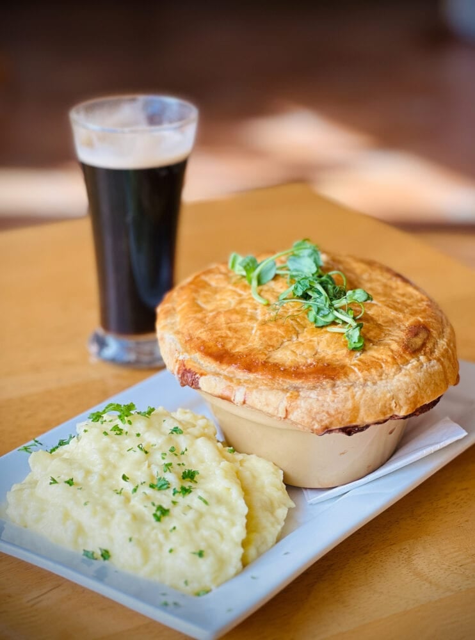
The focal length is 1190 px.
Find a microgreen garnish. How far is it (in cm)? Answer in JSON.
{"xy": [308, 289], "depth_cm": 59.4}
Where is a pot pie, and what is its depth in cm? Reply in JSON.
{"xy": [310, 368], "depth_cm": 55.1}
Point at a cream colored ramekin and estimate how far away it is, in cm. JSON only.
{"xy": [307, 445], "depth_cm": 56.7}
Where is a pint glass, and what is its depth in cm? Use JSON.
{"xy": [133, 212], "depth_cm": 69.9}
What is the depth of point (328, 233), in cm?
91.6
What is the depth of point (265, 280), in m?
0.623
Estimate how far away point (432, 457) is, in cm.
58.6
